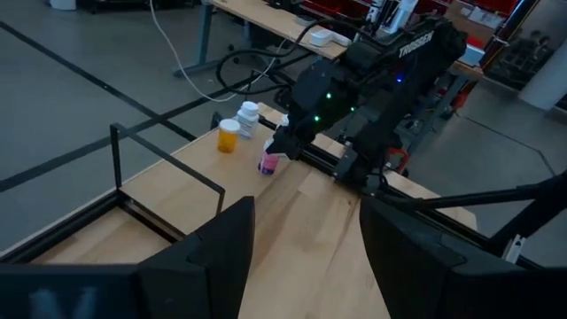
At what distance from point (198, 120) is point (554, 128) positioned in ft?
20.64

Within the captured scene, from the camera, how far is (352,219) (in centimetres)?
67.9

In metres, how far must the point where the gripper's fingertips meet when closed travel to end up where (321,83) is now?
0.35

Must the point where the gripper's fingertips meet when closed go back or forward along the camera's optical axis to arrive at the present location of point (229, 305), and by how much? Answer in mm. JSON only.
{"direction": "back", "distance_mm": 35}

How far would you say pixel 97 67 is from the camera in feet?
8.11

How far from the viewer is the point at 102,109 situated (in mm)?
2058

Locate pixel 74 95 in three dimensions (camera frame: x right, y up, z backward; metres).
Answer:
(-1.548, 0.492, -2.088)

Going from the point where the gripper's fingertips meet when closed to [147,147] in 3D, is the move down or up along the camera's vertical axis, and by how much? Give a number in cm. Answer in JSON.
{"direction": "up", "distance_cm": 3.9}

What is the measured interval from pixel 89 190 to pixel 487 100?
20.296 ft

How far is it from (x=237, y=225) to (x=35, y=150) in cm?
206.6

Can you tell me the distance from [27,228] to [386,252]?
1.69 metres

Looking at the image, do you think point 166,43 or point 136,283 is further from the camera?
point 166,43

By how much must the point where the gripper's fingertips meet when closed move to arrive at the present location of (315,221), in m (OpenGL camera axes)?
(0.058, -0.112, -0.530)

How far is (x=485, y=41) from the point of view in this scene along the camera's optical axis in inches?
95.60

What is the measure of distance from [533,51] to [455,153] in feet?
10.44

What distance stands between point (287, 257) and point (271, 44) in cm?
321.5

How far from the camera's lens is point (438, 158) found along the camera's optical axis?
9.665 ft

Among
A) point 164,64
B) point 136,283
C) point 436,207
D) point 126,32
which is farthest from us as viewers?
point 126,32

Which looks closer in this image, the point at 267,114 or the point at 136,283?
the point at 136,283

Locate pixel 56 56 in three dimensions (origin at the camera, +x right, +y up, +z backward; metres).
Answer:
(-1.944, 0.898, -2.407)

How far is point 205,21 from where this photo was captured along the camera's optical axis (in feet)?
9.37

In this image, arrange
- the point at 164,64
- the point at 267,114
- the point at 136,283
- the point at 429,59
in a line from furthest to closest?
the point at 164,64 > the point at 267,114 > the point at 429,59 > the point at 136,283

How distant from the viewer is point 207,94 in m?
2.69

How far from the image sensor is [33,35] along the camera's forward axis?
100.91 inches

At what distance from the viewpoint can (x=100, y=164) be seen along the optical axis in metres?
1.67

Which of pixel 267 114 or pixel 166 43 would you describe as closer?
pixel 267 114

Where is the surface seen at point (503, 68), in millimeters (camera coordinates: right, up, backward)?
(3870, 1655, -5024)
